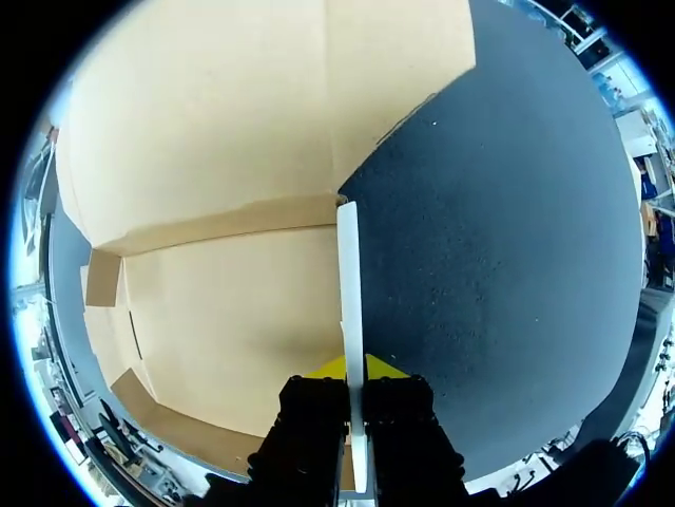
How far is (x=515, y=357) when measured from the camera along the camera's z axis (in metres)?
0.112

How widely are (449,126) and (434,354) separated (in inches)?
5.21

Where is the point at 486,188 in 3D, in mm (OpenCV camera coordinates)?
(76, -47, 104)

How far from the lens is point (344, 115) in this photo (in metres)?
0.101

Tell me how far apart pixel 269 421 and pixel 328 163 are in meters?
0.157

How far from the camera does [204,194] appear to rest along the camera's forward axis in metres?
0.102

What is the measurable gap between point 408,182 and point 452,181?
0.084ft

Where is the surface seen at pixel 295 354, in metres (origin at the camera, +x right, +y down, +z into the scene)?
(-0.031, 0.044, 0.109)

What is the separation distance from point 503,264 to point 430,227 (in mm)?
51

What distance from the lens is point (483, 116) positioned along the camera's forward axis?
0.100m

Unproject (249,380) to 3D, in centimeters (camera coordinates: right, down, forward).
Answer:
(-6.2, 6.5, 11.0)

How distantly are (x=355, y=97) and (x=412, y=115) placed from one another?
1.36 inches

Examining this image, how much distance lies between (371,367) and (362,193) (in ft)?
0.263

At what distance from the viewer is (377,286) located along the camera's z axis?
0.358 ft

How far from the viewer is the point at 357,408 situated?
0.235 ft

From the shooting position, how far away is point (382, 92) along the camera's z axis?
0.330ft

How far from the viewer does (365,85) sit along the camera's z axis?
0.100 meters

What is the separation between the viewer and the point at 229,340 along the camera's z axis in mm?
109
